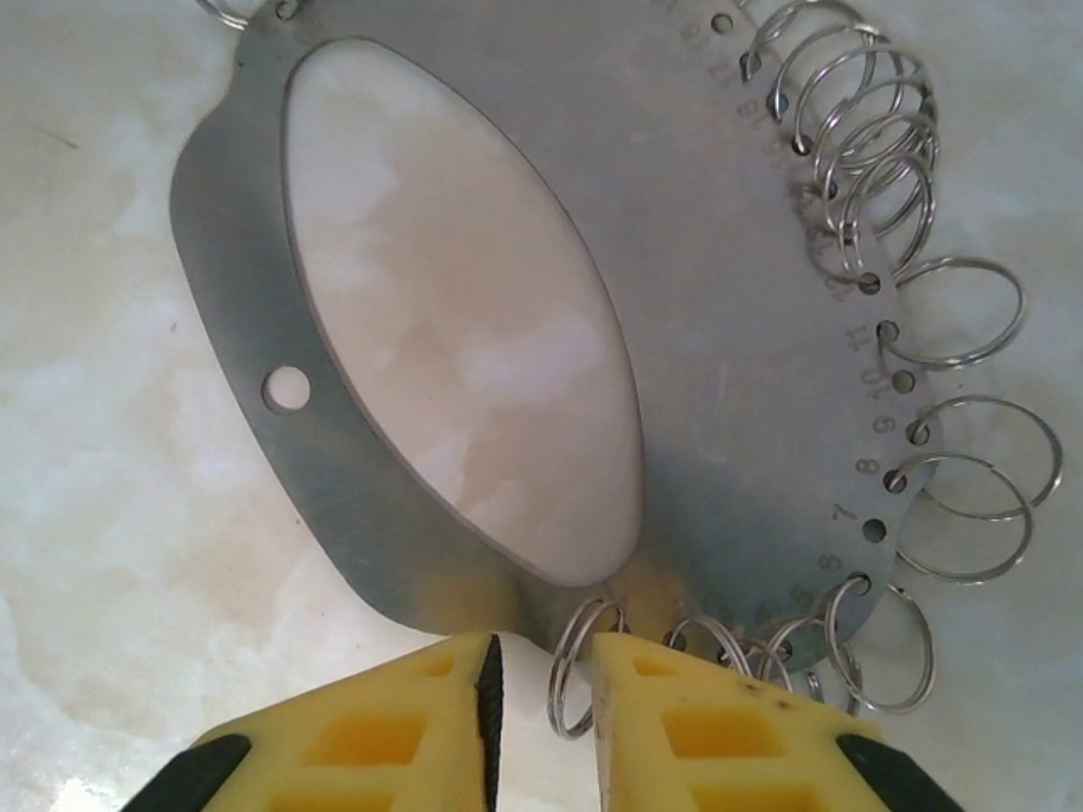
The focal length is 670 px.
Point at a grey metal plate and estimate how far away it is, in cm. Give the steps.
Pixel: (775, 422)
Endpoints: (205, 323), (875, 323)
Span in pixels = 875 − 205 = 670 px
Physical span ≈ 12.6 cm
Distance = focal length × physical span ÷ span in pixels = 670 × 12.6 ÷ 670 = 12.6 cm
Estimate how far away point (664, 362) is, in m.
0.12
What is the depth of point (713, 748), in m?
0.07
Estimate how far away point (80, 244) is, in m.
0.13
